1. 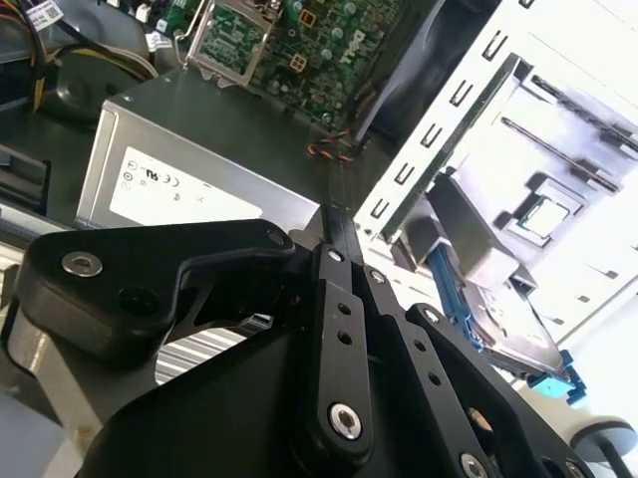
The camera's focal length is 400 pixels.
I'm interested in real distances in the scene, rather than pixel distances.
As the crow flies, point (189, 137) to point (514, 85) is 8.4 inches.
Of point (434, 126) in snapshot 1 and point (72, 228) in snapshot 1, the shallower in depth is point (434, 126) in snapshot 1.
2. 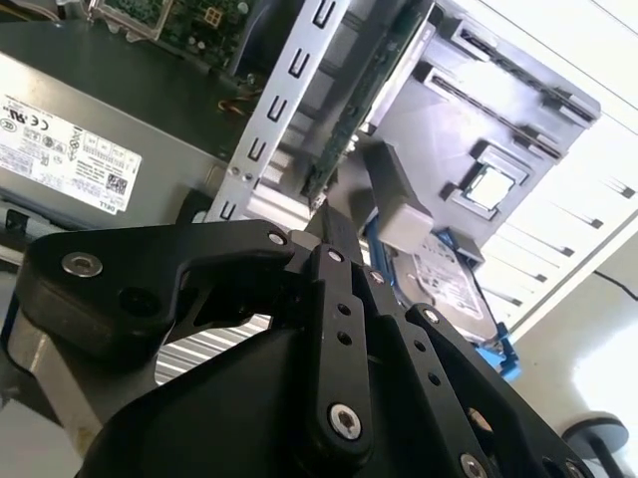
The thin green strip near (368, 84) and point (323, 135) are 3.2 inches apart.
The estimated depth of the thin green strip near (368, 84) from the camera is 11.2 inches.
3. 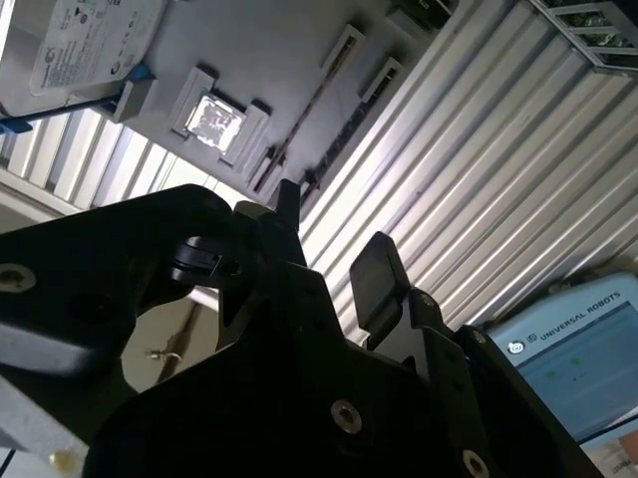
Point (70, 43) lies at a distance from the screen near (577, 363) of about 19.6 inches.
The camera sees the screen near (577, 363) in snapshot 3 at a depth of 15.8 inches.
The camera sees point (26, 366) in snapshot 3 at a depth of 2.4 inches.
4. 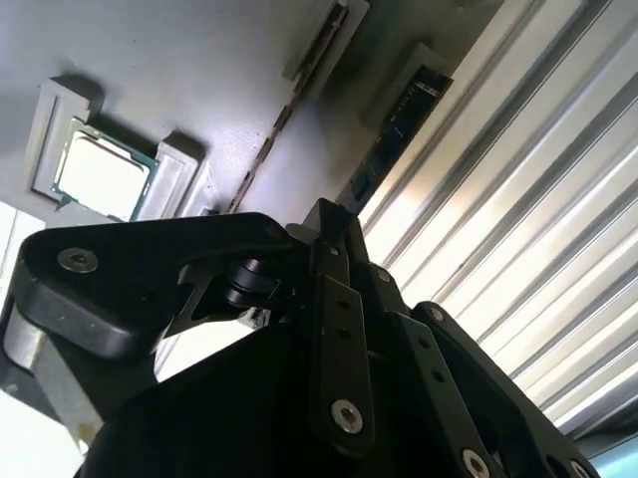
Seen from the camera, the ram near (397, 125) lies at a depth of 5.7 inches.
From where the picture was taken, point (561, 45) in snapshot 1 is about 12.5 inches away.
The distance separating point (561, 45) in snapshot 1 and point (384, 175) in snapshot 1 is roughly 9.5 inches.
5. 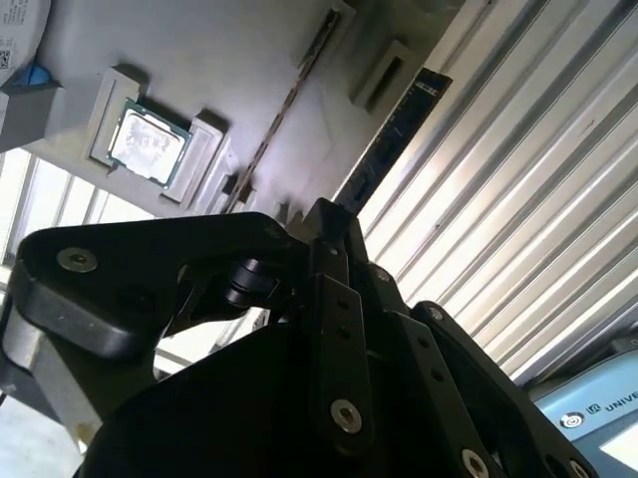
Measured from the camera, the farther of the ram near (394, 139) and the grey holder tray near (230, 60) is the grey holder tray.
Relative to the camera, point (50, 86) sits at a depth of 8.0 inches.
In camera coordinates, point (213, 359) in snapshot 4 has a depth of 2.9 inches.
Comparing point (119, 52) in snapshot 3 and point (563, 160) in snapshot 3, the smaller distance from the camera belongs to point (119, 52) in snapshot 3.
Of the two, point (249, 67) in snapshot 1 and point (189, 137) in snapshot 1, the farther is point (249, 67) in snapshot 1.
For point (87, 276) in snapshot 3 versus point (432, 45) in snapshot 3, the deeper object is point (432, 45) in snapshot 3.
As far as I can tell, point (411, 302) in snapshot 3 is 4.6 inches from the camera.
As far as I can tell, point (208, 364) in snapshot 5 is 2.8 inches from the camera.
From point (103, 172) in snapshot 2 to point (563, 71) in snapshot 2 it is 14.1 inches.
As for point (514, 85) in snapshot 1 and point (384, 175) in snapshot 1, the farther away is point (514, 85) in snapshot 1.
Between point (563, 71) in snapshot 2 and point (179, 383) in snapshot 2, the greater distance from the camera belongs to point (563, 71) in snapshot 2.
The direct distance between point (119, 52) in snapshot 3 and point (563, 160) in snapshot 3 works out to 13.8 inches.
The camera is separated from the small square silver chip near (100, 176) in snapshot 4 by 6.6 inches.
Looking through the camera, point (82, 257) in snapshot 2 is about 2.9 inches away.
